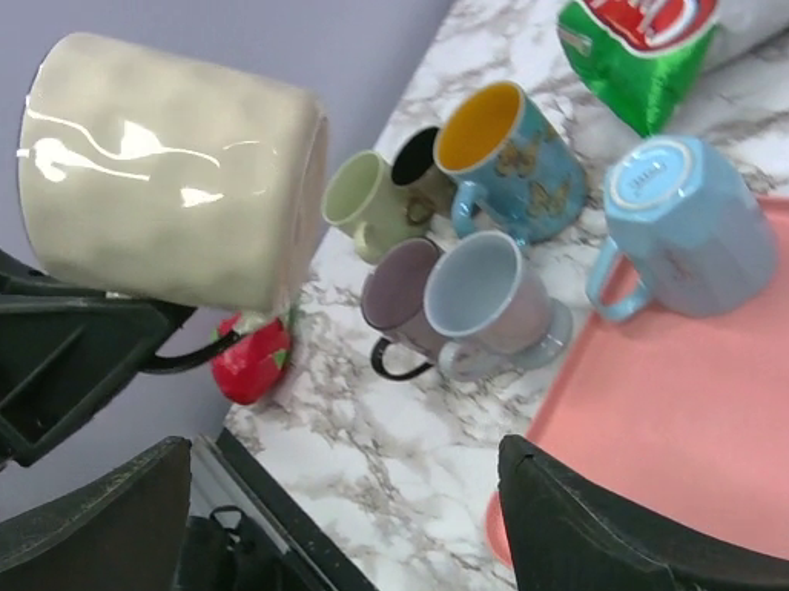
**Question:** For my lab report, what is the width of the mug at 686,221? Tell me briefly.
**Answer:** Approximately 99mm.

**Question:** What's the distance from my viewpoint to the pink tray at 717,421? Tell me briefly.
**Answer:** About 379mm.

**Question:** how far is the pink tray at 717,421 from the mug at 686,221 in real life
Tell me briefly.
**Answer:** About 130mm apart.

